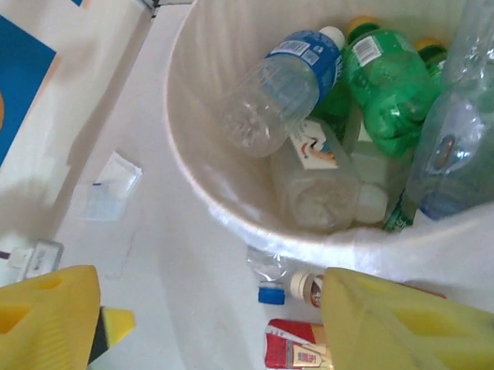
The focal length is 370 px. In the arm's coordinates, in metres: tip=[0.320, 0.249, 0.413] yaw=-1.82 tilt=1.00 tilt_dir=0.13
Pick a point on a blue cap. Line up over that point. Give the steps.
Blue cap: at (270, 295)
Going straight down, the gripper lands at: (385, 314)
Gap right in the picture ~ -0.120 m
Gap up in the picture ~ 0.021 m
Picture right, in the arm's axes = (cos(yaw), sin(yaw)) = (cos(-1.82), sin(-1.82)) = (-0.247, -0.969)
Picture up, in the arm's axes = (-sin(yaw), cos(yaw)) = (0.969, -0.247)
Move = gap right * picture right + gap up * picture up = -0.120 * (-0.247, -0.969) + 0.021 * (0.969, -0.247) = (0.050, 0.111) m
New position = tip + move = (0.320, 0.249) + (0.050, 0.111) = (0.370, 0.360) m
Length of the move = sqrt(0.050**2 + 0.111**2) = 0.122 m
Lined up to begin with (within 0.02 m)? 0.122 >= 0.02, so no
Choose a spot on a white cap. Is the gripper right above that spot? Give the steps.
White cap: at (335, 35)
Going straight down, the gripper lands at: (385, 314)
Gap right in the picture ~ 0.019 m, ignoring height (the point only appears left of the landing spot because of the viewpoint)
Gap up in the picture ~ 0.238 m
Picture right, in the arm's axes = (cos(yaw), sin(yaw)) = (cos(-1.82), sin(-1.82)) = (-0.247, -0.969)
Picture up, in the arm's axes = (-sin(yaw), cos(yaw)) = (0.969, -0.247)
Move = gap right * picture right + gap up * picture up = 0.019 * (-0.247, -0.969) + 0.238 * (0.969, -0.247) = (0.226, -0.077) m
New position = tip + move = (0.320, 0.249) + (0.226, -0.077) = (0.546, 0.172) m
Length of the move = sqrt(0.226**2 + (-0.077)**2) = 0.239 m
Lined up (within 0.02 m)? 0.239 >= 0.02, so no
